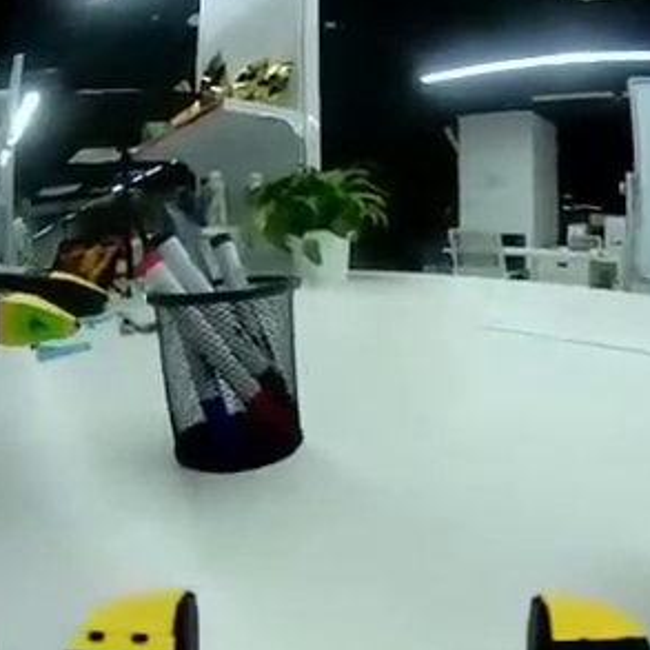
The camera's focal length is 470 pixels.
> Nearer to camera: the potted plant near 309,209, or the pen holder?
The pen holder
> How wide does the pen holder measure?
0.072 m
